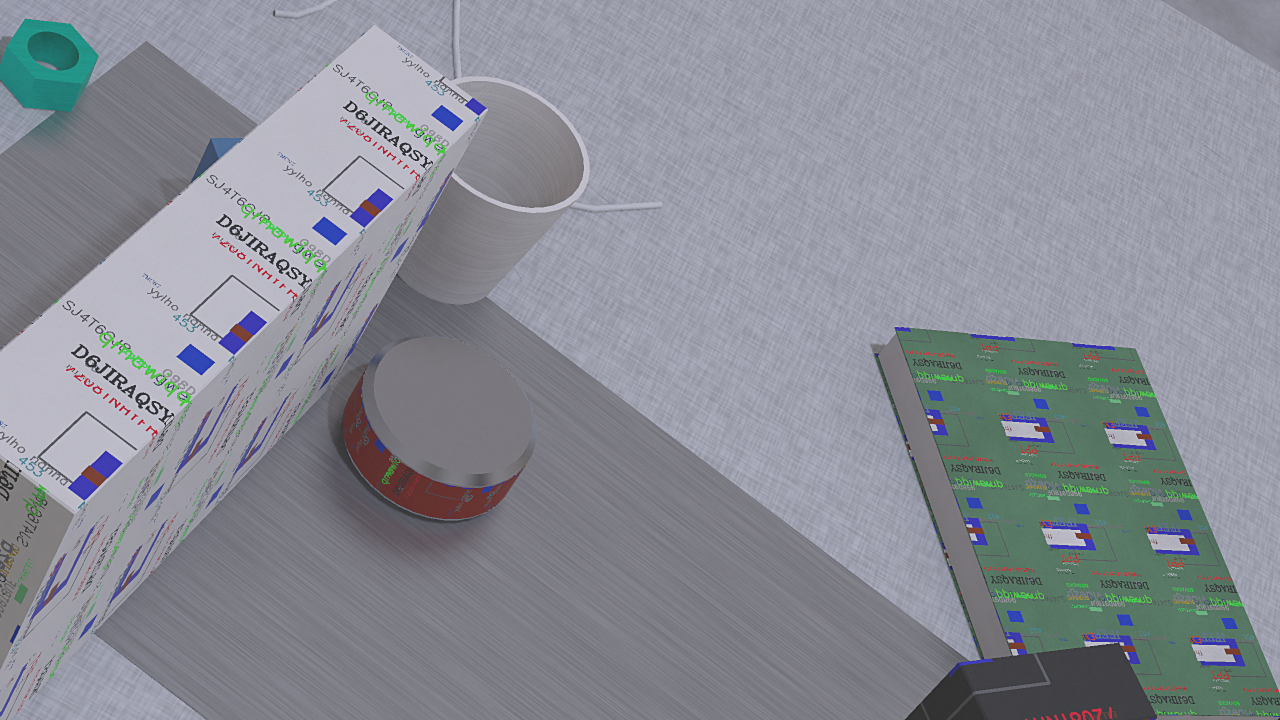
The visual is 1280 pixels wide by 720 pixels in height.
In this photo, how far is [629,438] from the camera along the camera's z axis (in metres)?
1.310

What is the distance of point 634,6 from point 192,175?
32.6 centimetres

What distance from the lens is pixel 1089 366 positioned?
1453 millimetres

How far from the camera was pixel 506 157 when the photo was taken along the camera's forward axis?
4.342 feet

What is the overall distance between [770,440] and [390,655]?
10.44 inches

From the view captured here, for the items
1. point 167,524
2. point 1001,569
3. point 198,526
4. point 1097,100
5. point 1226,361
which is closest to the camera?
point 167,524

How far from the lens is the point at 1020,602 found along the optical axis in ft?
4.330

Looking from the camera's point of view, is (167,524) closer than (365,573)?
Yes

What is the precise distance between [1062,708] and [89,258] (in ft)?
1.596

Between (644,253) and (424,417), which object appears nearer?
(424,417)

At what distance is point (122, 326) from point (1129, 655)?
0.579 meters

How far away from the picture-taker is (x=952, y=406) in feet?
4.551

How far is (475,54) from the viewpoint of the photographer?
143.7cm

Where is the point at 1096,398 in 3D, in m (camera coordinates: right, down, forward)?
(0.243, 0.020, 1.439)

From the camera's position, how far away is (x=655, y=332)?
1.364 metres

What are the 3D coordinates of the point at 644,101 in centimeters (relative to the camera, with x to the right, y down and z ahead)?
(0.2, -14.0, 147.1)

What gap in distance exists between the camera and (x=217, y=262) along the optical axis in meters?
1.006

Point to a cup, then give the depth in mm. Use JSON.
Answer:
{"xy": [507, 170], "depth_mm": 1327}
